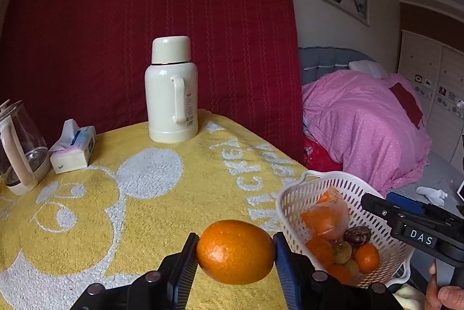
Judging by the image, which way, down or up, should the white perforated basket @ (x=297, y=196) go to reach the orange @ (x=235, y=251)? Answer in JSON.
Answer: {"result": "down"}
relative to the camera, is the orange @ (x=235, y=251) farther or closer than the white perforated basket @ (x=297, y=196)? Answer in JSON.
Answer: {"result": "closer"}
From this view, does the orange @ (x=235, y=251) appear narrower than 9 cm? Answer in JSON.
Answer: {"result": true}
